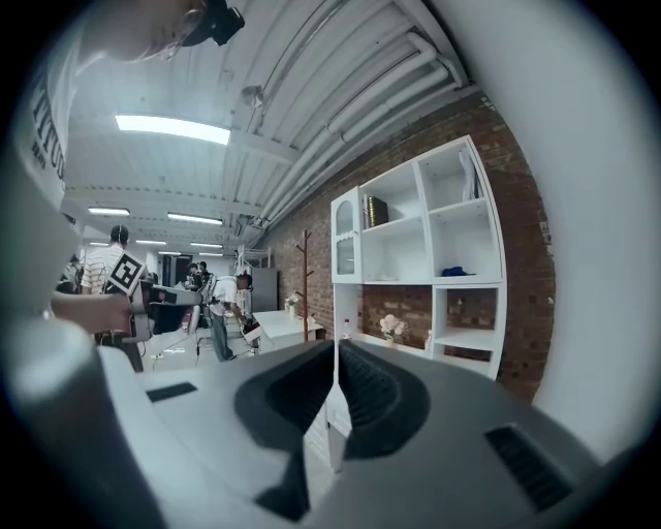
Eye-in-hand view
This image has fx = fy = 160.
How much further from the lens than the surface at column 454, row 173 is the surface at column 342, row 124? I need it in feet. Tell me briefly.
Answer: Roughly 1 foot.
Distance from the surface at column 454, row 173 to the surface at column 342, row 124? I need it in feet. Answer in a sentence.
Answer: That's roughly 3 feet.
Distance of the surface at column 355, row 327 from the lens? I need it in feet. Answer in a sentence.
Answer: The camera is 4 feet from the surface at column 355, row 327.
